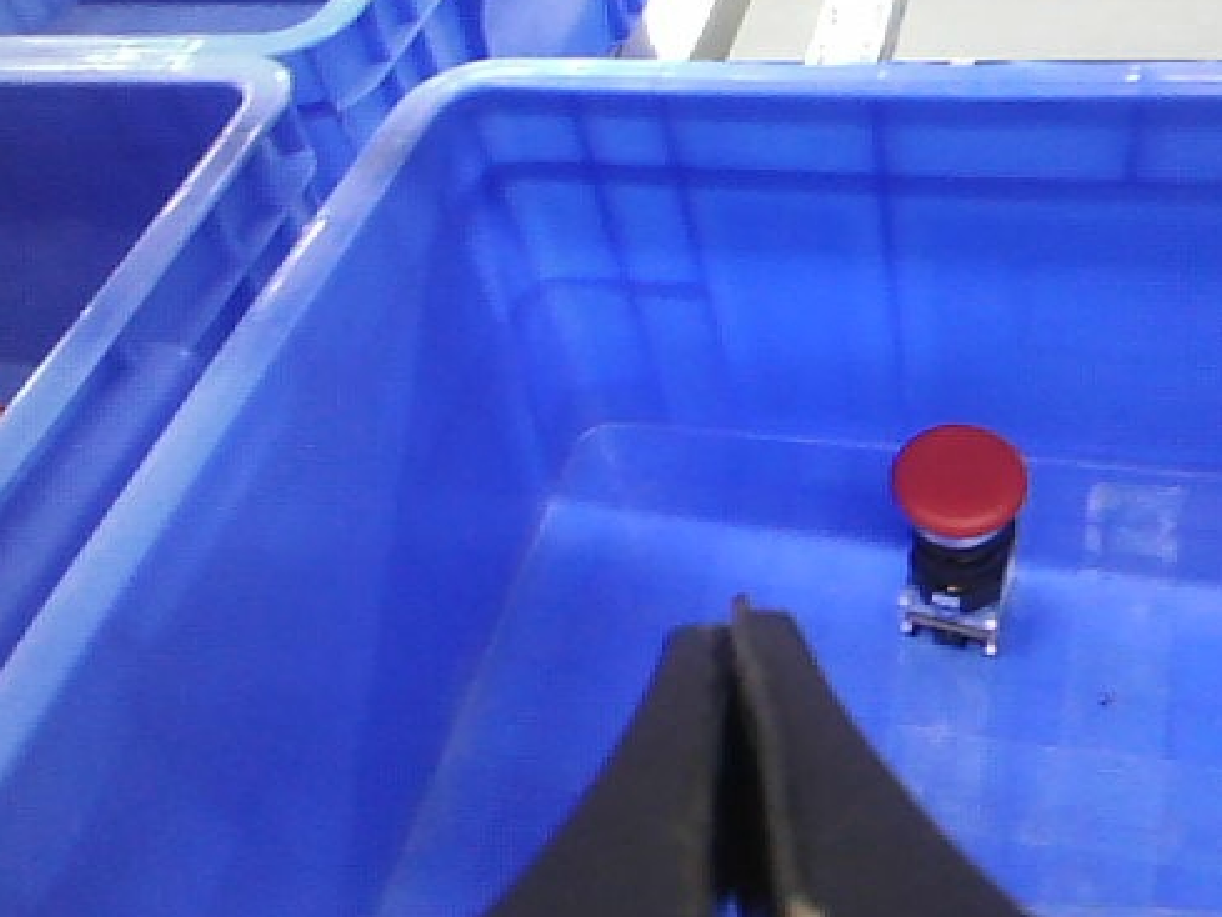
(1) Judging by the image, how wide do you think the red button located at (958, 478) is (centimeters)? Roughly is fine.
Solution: About 4 centimeters
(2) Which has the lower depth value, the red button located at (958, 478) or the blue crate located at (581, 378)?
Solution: The red button
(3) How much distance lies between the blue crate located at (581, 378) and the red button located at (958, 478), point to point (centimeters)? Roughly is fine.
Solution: About 16 centimeters
